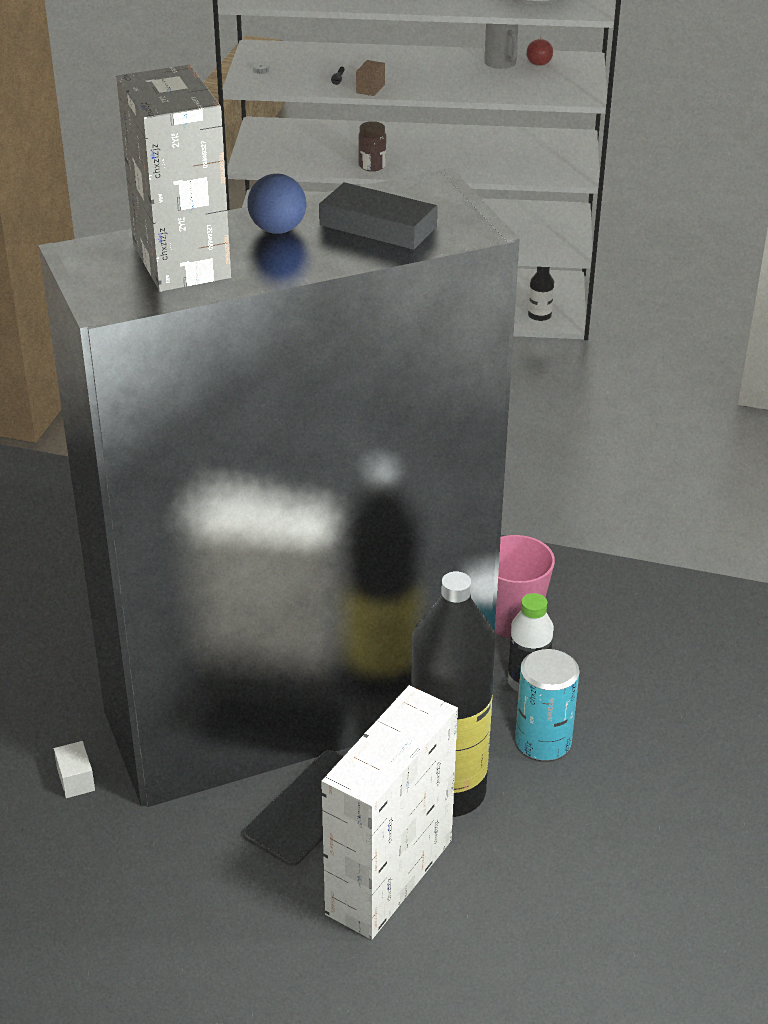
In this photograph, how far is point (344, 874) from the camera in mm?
1681

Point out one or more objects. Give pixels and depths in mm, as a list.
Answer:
- box [388,810]: 1630 mm
- block [74,769]: 1857 mm

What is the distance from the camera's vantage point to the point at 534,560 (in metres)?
2.08

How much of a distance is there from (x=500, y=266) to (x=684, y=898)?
0.70m

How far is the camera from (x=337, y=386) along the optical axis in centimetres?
161.2

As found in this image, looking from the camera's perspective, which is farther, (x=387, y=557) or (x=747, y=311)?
(x=747, y=311)

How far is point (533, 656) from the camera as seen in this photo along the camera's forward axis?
6.160 ft

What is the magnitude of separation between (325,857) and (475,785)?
22.5cm

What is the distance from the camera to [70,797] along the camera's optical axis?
6.134ft

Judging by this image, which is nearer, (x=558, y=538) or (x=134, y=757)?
(x=134, y=757)

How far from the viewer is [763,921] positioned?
68.51 inches

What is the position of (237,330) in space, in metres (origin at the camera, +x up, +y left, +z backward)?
(0.168, 0.135, -1.528)

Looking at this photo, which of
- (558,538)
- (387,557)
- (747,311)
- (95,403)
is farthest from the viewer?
(747,311)

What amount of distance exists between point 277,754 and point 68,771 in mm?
235

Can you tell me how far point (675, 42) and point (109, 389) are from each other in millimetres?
4171

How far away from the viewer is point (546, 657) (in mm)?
1876

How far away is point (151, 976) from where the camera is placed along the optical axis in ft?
5.52

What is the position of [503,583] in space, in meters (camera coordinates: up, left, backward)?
(-0.087, -0.145, -2.011)
